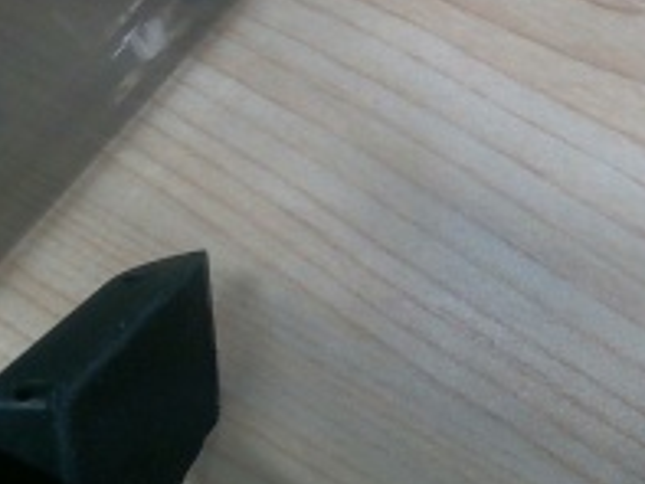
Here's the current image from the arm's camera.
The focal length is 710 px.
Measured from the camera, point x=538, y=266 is 4.2 inches away.
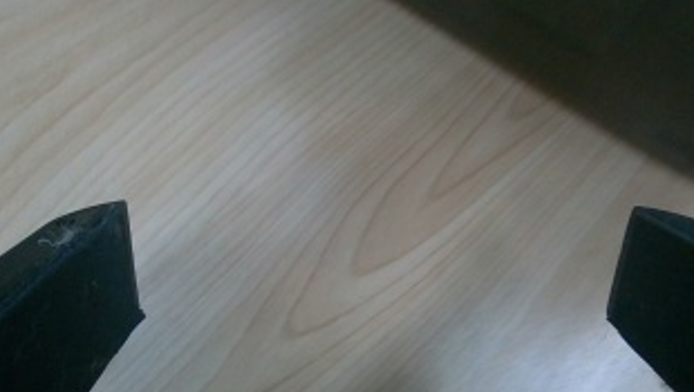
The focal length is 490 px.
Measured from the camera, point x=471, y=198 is 6.8 inches away.
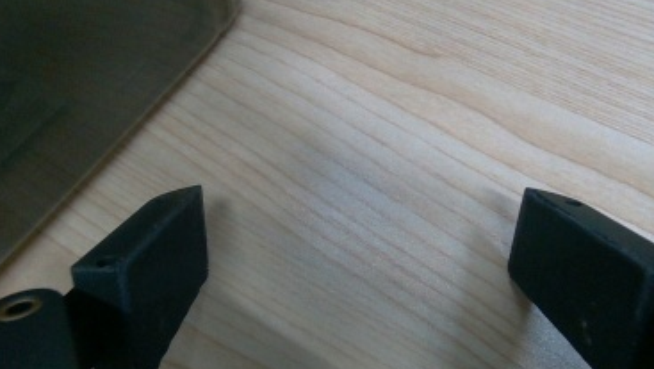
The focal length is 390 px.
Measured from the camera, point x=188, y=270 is 3.2 inches away.
